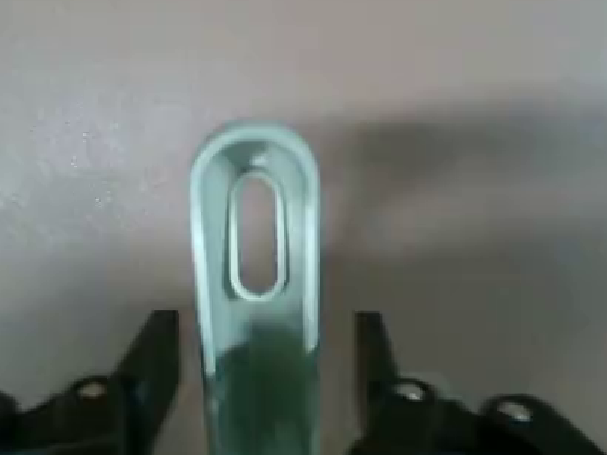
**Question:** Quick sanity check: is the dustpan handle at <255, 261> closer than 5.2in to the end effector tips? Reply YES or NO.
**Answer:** YES

